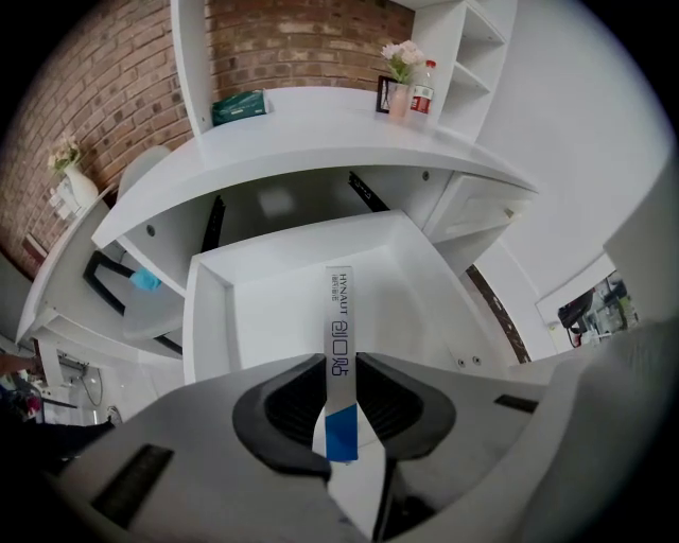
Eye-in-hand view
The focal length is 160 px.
Between the thin packet seen at (x=340, y=318) and the open white drawer seen at (x=265, y=308), the one more in the foreground is the thin packet.
From where the picture was taken, the point at (x=373, y=163) is about 0.12 metres away.
In this image, the depth of the point at (x=203, y=307) is roughly 0.17 metres.
